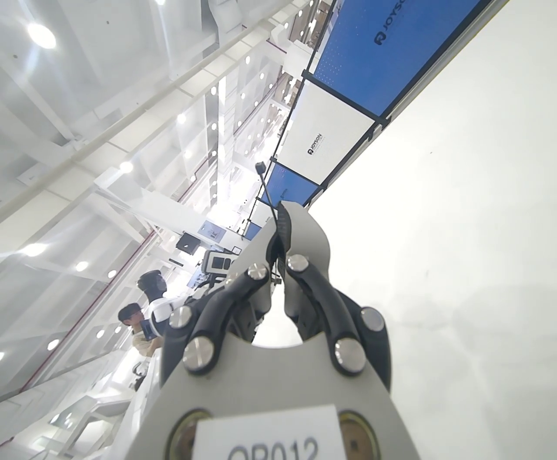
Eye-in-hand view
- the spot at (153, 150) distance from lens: 6.5 m
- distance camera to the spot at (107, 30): 4.8 m
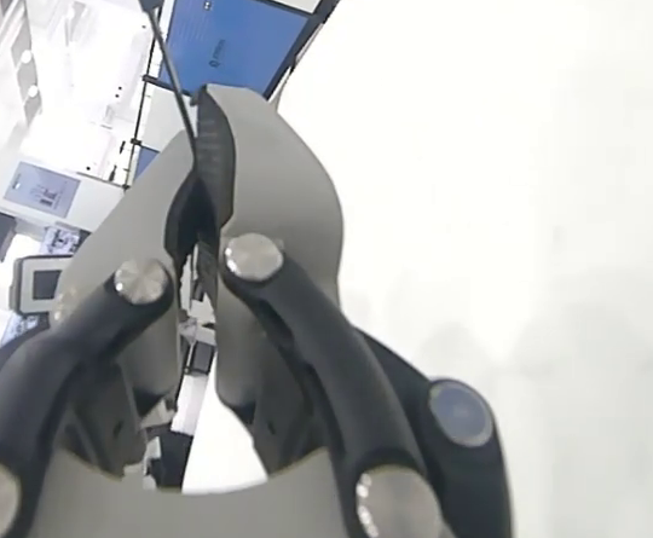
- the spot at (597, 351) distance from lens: 0.2 m
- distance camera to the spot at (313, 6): 3.2 m
